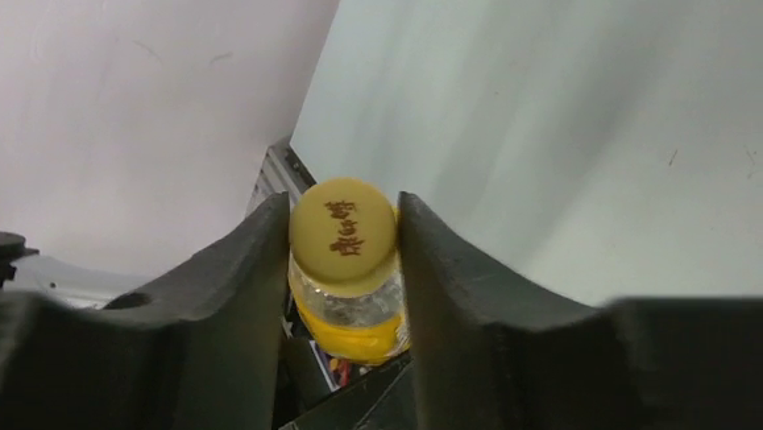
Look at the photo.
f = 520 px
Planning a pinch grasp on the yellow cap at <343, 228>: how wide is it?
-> 27 mm.
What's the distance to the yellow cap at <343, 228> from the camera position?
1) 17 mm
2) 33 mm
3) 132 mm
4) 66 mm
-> 3) 132 mm
